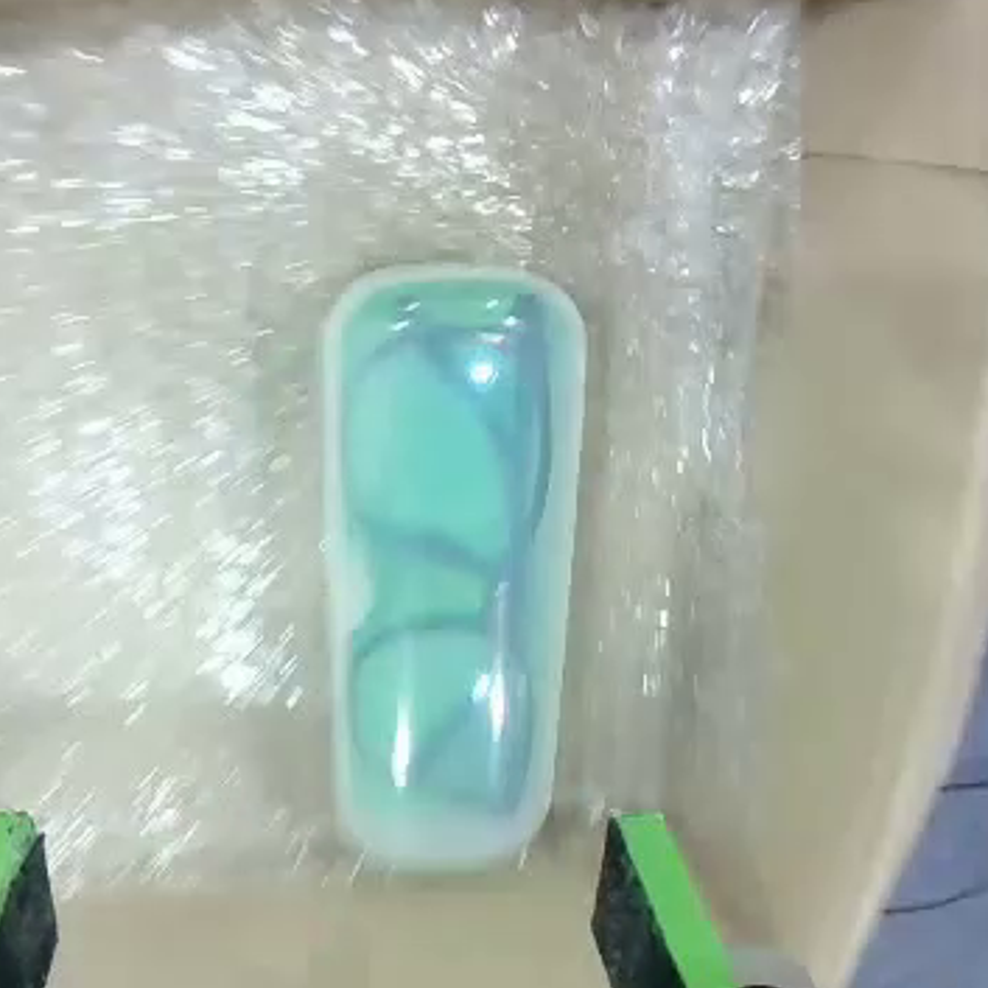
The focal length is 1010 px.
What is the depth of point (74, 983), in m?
0.25
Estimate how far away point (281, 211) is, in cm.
22.3
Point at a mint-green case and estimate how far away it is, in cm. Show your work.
Position in the image: (449, 563)
Edge pixels: (326, 569), (572, 569)
Size in the image = 572 - 326 = 246 px
Physical size ~ 5.9 cm
Depth = focal length * physical size / size in the image = 1010 * 5.9 / 246 = 24.2 cm
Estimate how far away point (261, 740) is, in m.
0.28
